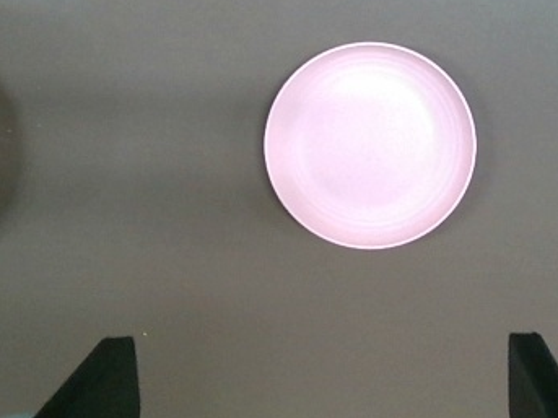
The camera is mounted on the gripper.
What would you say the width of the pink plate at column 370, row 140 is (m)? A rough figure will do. 0.20
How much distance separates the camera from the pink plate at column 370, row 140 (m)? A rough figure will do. 0.60
